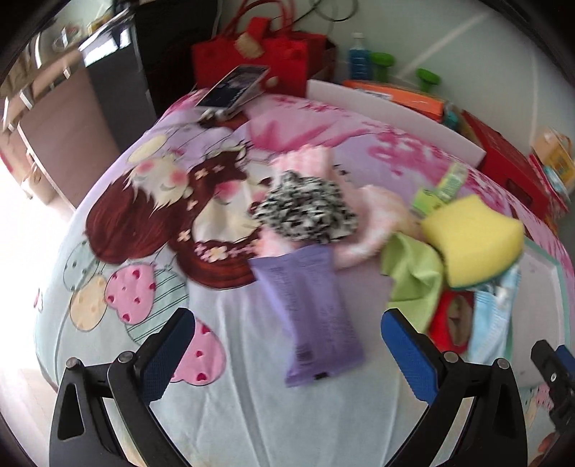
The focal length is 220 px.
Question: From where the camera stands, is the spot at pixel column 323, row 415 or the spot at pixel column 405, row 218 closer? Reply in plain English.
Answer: The spot at pixel column 323, row 415 and the spot at pixel column 405, row 218 differ in depth, and the closer of them is the spot at pixel column 323, row 415.

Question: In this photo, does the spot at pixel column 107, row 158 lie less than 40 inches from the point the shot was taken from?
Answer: yes

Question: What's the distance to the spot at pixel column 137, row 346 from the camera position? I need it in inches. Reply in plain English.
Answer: The spot at pixel column 137, row 346 sits 5.7 inches from the camera.

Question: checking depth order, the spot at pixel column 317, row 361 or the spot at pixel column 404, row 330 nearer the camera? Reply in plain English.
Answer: Between the spot at pixel column 317, row 361 and the spot at pixel column 404, row 330, the one more in the foreground is the spot at pixel column 404, row 330.

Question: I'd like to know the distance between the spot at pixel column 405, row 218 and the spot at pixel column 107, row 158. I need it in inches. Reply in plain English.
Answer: The spot at pixel column 107, row 158 lies at a distance from the spot at pixel column 405, row 218 of about 36.7 inches.

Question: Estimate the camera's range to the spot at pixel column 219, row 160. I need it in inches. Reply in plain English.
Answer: The camera sees the spot at pixel column 219, row 160 at a depth of 9.7 inches.

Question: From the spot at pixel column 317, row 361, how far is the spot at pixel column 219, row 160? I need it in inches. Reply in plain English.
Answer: The real-world distance between the spot at pixel column 317, row 361 and the spot at pixel column 219, row 160 is approximately 9.5 inches.

